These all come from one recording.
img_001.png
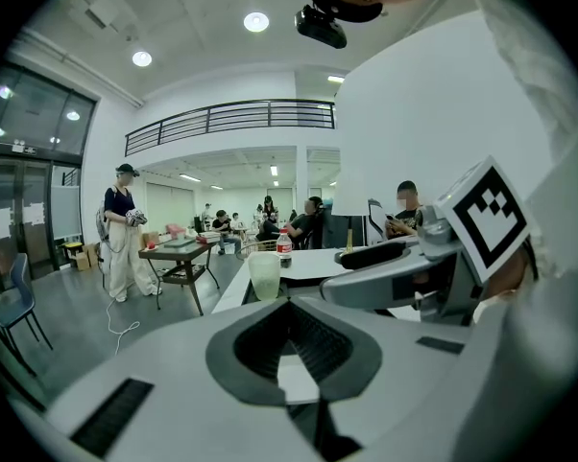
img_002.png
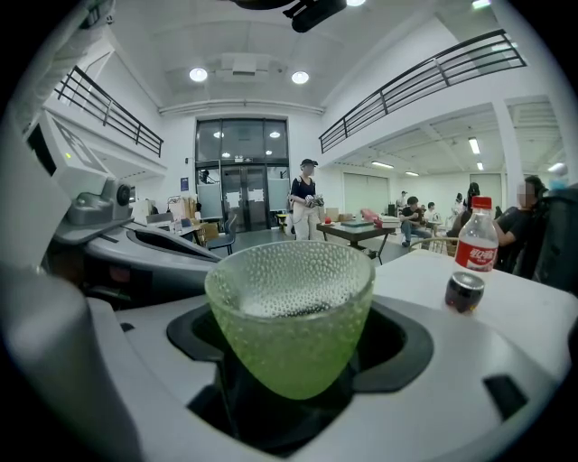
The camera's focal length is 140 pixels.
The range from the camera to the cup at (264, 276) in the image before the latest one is 32 cm.
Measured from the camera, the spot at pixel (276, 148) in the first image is 296 cm away.
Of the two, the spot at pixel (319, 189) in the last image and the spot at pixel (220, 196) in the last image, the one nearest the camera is the spot at pixel (220, 196) in the last image.
